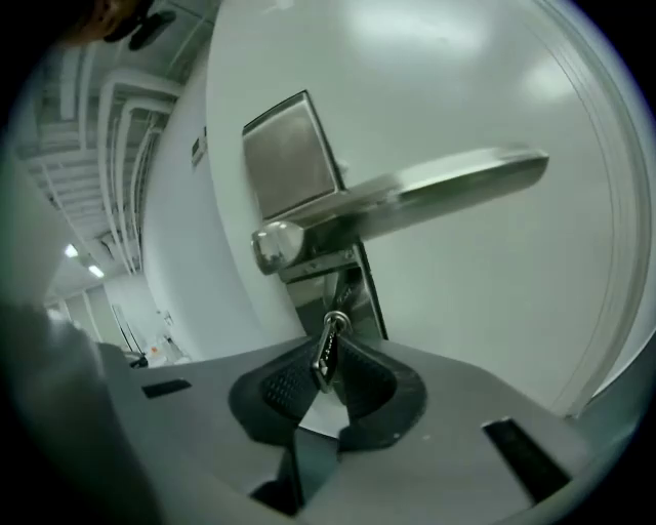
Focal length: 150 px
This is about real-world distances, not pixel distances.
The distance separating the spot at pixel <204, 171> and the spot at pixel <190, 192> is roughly 5 inches.
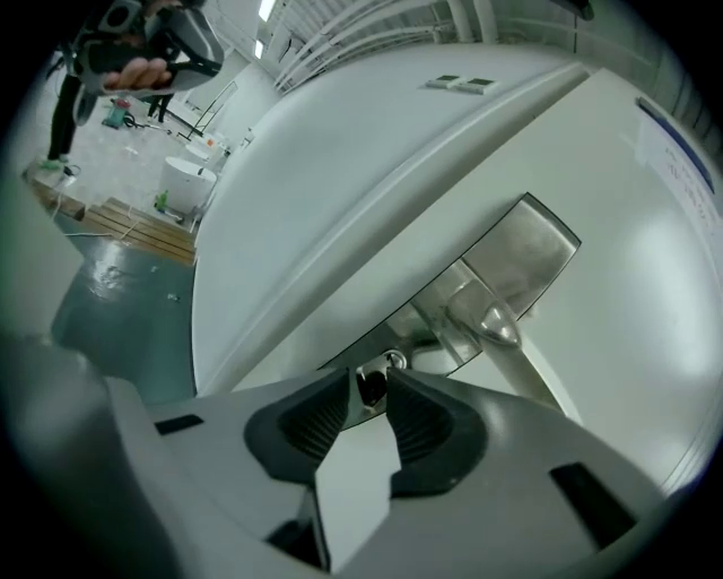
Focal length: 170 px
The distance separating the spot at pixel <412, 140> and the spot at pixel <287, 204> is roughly 15 inches.
